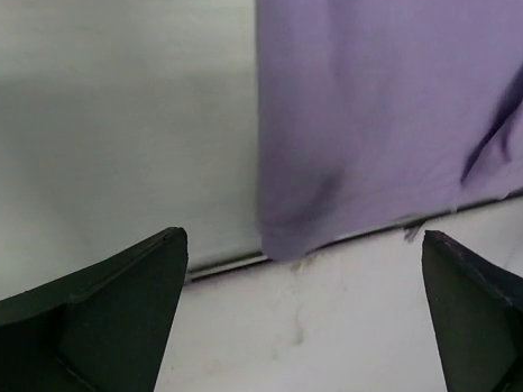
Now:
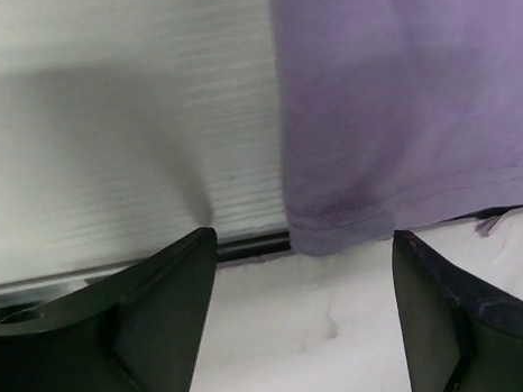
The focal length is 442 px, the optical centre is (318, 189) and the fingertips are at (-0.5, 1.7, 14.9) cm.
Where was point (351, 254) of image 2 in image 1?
[312, 260]
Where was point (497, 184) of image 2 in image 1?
[410, 197]
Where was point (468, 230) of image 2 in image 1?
[400, 239]
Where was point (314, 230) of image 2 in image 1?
[284, 237]
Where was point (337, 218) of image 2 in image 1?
[301, 227]
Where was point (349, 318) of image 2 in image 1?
[313, 324]
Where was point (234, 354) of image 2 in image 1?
[202, 367]
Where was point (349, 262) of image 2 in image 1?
[312, 270]
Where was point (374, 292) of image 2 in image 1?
[332, 297]
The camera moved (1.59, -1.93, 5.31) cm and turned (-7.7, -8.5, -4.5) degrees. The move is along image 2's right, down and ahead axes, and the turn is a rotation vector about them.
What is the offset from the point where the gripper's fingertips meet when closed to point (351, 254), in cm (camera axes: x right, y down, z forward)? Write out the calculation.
Match in image 1: (312, 260)
Lens distortion: small
Without the rotation = (312, 260) rotated by (7.7, 8.5, 4.5) degrees = (374, 202)
Shift in y = 202 − 254 = -52 px
Pixels from centre = 202 − 189 = 13 px
Depth = (focal length × move down − pixels from centre × move ahead) / shift = (442 × (-1.93) − 13 × 5.31) / (-52) = (-853.06 − 69.03) / (-52) = -922.09 / (-52) = 17.7 cm
Right of the camera = (x − centre x) × depth / focal length = (351 − 318) × 17.7 / 442 = 1.3 cm
Down from the camera = (y − centre y) × depth / focal length = (254 − 189) × 17.7 / 442 = 2.6 cm
From the fingertips = (right, down, depth) − fingertips = (1.3, 2.6, 17.7) − (-0.5, 1.7, 14.9) = (1.8, 0.9, 2.8) cm
If I closed now, would that point be between the fingertips? no
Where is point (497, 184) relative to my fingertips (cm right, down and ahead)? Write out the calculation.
Match in image 1: (410, 197)
Lens distortion: small
Without the rotation = (410, 197) rotated by (7.7, 8.5, 4.5) degrees = (483, 147)
Shift in y = 147 − 184 = -37 px
Pixels from centre = 147 − 189 = -42 px
Depth = (focal length × move down − pixels from centre × move ahead) / shift = (442 × (-1.93) − (-42) × 5.31) / (-37) = (-853.06 − (-223.02)) / (-37) = -630.04 / (-37) = 17.0 cm
Right of the camera = (x − centre x) × depth / focal length = (497 − 318) × 17.0 / 442 = 6.9 cm
Down from the camera = (y − centre y) × depth / focal length = (184 − 189) × 17.0 / 442 = -0.2 cm
From the fingertips = (right, down, depth) − fingertips = (6.9, -0.2, 17.0) − (-0.5, 1.7, 14.9) = (7.4, -1.9, 2.1) cm
If I closed now, would that point be between the fingertips? no
